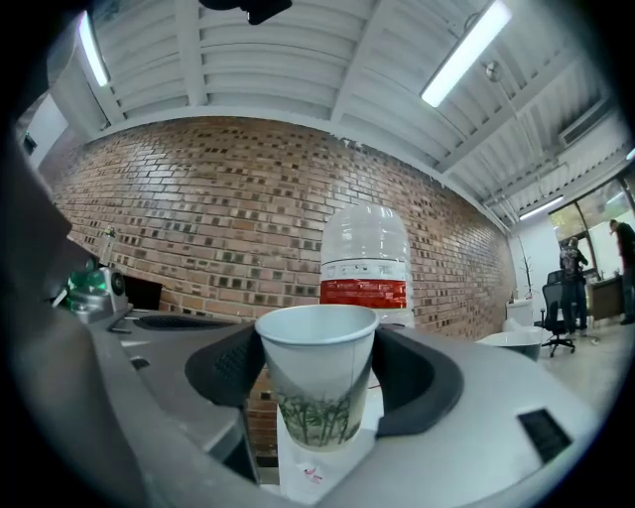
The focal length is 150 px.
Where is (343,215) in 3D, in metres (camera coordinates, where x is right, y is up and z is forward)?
(0.065, 0.086, 0.366)

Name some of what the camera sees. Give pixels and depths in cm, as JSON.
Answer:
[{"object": "bottle", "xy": [362, 261], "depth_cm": 29.7}]

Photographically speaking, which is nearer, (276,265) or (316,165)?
(276,265)

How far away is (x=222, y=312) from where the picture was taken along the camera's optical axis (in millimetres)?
599

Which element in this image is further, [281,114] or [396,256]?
[281,114]

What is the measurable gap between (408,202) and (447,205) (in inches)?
31.64

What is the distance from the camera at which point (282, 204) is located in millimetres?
835

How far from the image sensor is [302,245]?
79.5 cm

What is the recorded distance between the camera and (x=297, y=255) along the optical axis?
0.773 metres

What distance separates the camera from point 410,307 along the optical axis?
0.280 m

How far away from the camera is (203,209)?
702 mm

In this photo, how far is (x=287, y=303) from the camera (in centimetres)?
69.0

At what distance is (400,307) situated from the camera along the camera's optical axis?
0.266 metres

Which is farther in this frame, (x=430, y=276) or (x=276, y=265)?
(x=430, y=276)

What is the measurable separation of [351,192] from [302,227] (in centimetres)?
46.5

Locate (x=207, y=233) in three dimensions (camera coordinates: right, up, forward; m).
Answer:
(-0.574, 0.085, 0.677)

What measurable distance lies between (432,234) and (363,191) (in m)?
0.749

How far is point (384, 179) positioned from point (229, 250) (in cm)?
128.6
